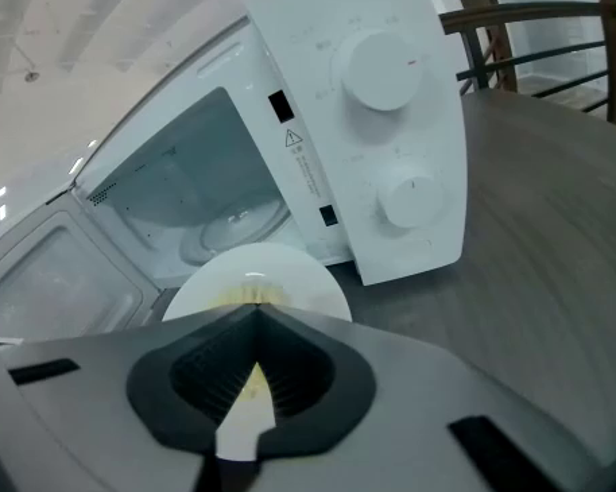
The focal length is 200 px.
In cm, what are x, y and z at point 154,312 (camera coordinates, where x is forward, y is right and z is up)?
(29.4, -25.9, -12.9)

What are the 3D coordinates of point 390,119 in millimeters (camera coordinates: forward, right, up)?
(103, 51, 70)

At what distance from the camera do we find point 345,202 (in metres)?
0.14

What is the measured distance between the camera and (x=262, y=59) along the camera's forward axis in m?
0.10

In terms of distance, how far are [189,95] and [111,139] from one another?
4.55 inches

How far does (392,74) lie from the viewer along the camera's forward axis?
7.8 centimetres

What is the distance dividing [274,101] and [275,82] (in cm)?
1.4

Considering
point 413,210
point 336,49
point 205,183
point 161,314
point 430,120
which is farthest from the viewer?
point 205,183

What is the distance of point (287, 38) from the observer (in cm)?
7.5

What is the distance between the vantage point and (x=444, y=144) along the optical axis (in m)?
0.11

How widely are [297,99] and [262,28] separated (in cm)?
4.5

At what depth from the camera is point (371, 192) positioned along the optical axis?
13.8cm

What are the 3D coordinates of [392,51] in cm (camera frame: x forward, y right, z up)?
(7.2, 4.7, 8.9)

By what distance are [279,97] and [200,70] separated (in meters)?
0.07

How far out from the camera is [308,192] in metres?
0.18

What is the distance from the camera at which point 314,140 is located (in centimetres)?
11.6

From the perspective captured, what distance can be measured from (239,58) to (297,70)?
0.06 m

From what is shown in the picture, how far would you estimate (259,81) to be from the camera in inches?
4.44

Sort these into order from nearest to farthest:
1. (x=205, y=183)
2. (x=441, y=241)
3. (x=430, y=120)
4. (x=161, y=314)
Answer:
(x=430, y=120)
(x=441, y=241)
(x=161, y=314)
(x=205, y=183)

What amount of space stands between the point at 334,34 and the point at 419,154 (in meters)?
0.09

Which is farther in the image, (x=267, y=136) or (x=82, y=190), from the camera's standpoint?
(x=82, y=190)

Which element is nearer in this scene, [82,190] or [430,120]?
[430,120]
